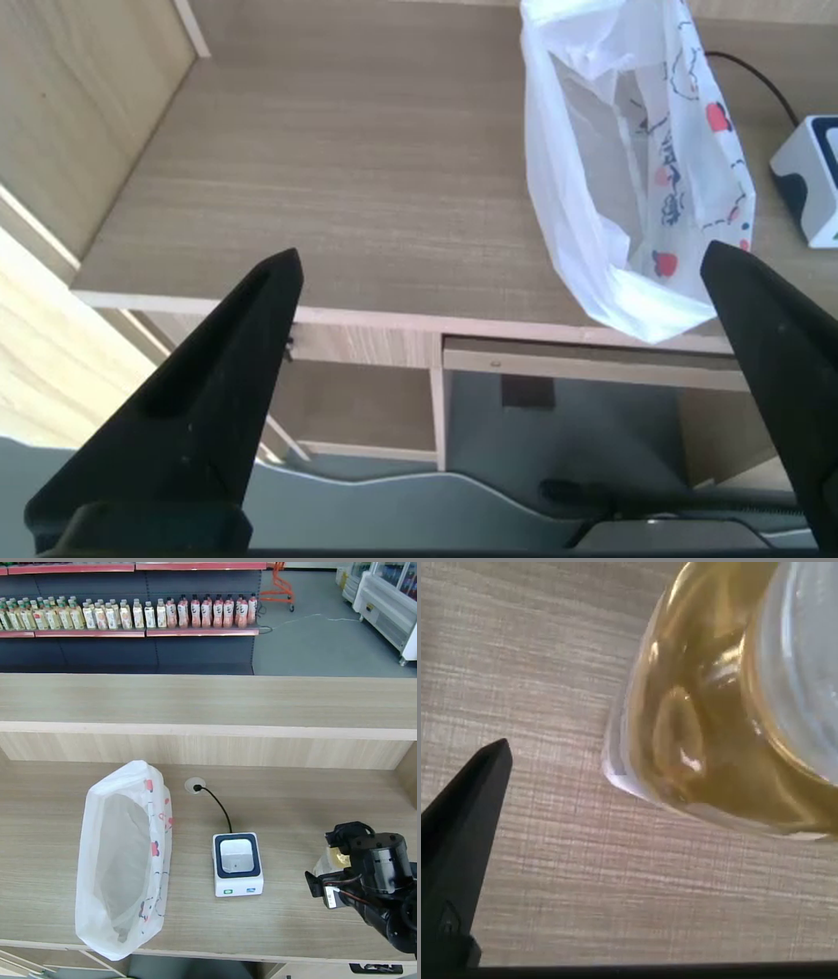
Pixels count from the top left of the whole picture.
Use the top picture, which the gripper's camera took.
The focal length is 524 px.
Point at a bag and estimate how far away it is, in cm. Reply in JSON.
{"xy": [640, 165], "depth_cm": 52.6}
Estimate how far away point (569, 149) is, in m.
0.40
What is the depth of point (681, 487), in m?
1.02
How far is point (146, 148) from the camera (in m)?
0.53
